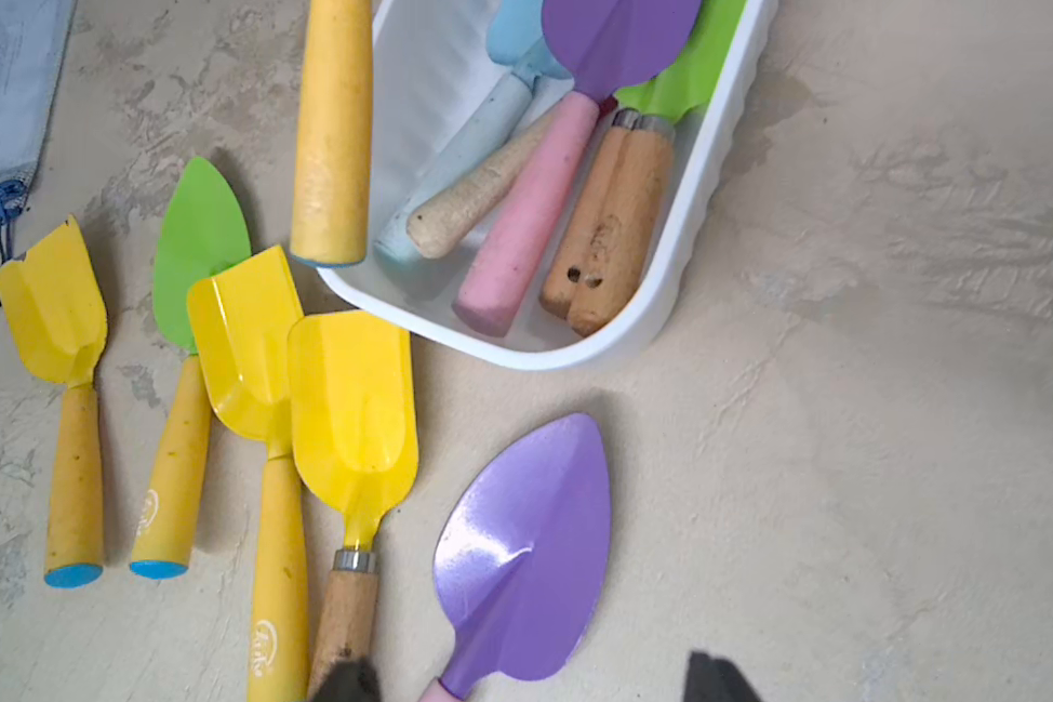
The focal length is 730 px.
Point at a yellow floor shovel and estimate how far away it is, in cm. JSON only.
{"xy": [52, 301], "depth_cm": 44.2}
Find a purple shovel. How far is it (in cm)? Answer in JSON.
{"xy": [520, 561], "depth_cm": 30.6}
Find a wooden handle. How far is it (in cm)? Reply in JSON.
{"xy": [614, 268], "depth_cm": 28.2}
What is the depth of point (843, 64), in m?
0.31
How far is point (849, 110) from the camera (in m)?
0.31
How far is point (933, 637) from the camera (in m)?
0.25
